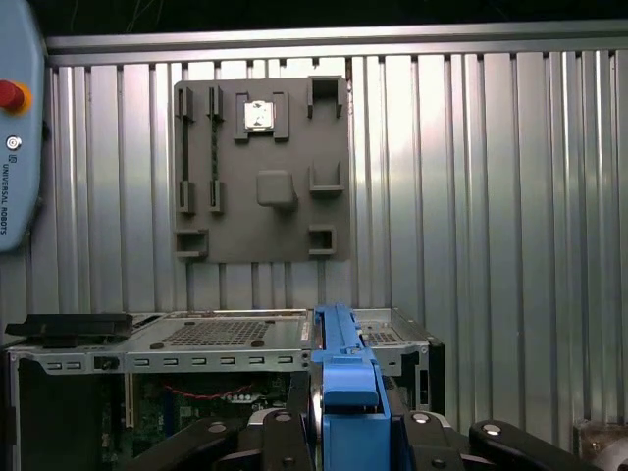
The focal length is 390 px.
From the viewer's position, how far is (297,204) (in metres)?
0.46

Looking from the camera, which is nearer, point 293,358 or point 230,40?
point 293,358

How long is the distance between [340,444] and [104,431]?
17.95 inches

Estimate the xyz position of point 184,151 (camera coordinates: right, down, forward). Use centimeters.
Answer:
(-15.1, -10.4, 45.3)

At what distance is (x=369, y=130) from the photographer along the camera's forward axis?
0.47 m

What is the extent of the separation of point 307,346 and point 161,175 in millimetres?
297

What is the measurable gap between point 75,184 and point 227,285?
22.5cm

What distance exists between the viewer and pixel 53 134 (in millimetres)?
471

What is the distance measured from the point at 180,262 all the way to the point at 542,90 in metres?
0.49

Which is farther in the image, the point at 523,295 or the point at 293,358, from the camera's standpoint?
the point at 523,295

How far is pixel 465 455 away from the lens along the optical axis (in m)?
0.10

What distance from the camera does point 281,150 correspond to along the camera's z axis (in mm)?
460

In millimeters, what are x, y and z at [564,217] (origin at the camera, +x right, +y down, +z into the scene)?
(306, -29, 469)

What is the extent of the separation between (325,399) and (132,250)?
0.42m

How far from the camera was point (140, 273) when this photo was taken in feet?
1.55

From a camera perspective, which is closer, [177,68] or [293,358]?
[293,358]

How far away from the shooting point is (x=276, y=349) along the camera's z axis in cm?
29.5

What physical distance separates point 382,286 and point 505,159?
0.22m

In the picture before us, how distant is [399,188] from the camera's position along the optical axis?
1.541 feet

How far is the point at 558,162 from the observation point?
18.45 inches

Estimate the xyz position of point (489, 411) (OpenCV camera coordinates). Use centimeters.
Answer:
(21.3, 20.8, 46.9)
